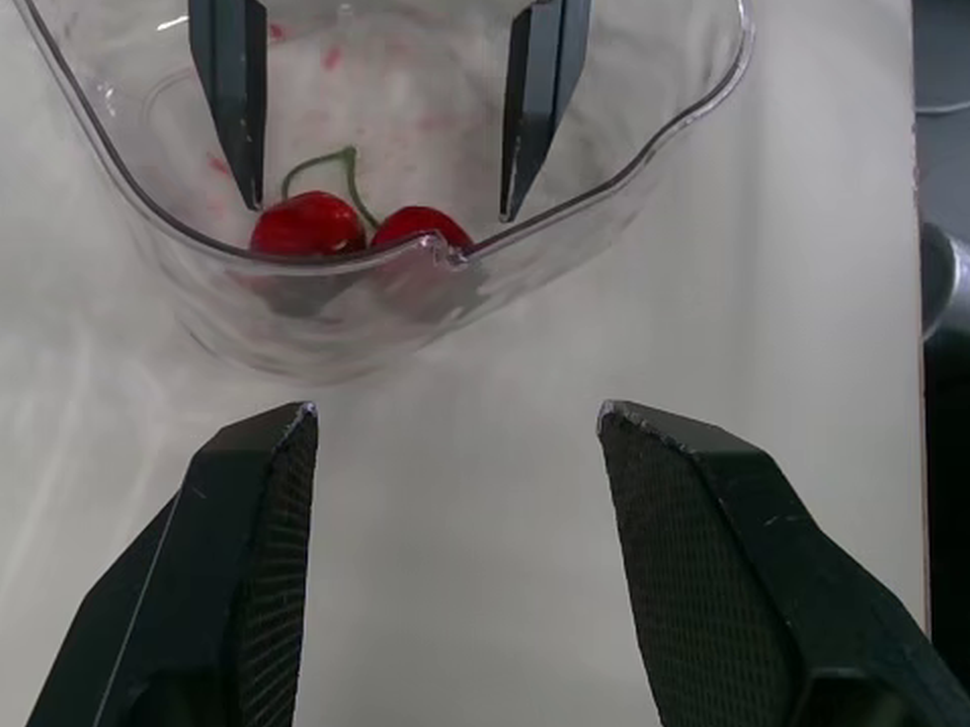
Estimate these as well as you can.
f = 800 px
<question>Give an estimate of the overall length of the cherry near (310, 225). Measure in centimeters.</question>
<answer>2.9 centimetres</answer>
